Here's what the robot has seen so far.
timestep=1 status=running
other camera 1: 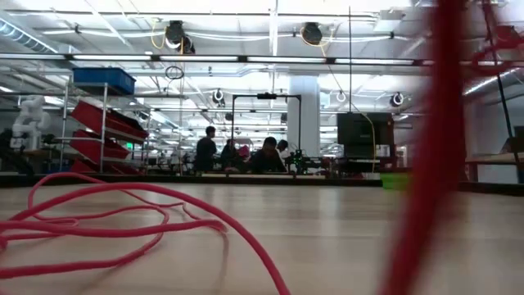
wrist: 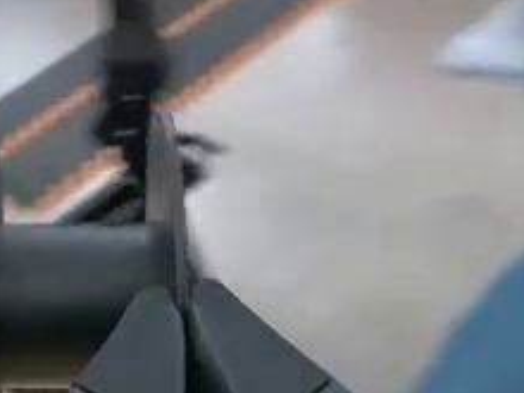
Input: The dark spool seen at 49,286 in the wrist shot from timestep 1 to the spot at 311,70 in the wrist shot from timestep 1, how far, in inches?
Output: 93.9 in
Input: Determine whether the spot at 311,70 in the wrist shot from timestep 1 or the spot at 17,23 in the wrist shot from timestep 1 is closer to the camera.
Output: The spot at 311,70 in the wrist shot from timestep 1
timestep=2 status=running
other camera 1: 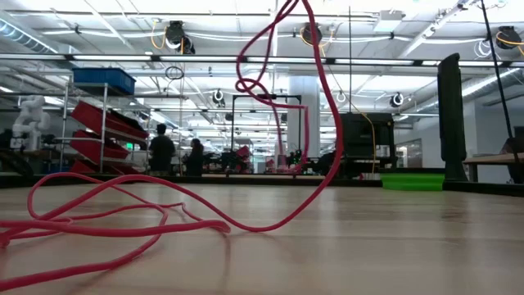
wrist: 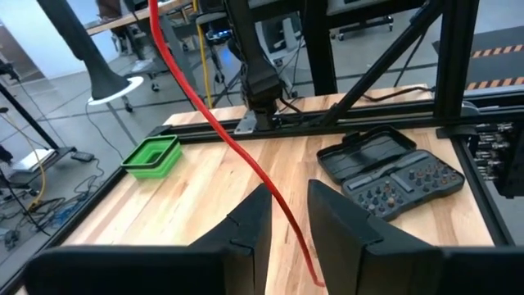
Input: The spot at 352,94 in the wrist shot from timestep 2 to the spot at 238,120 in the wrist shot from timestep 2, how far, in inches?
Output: 12.5 in
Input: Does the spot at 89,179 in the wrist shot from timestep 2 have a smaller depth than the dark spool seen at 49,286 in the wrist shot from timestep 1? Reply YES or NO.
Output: NO
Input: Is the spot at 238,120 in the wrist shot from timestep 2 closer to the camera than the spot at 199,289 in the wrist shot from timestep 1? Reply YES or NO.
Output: NO
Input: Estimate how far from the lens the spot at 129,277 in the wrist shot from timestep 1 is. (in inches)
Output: 4.6 in
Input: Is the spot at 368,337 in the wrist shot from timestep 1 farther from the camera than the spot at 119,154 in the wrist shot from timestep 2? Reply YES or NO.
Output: NO
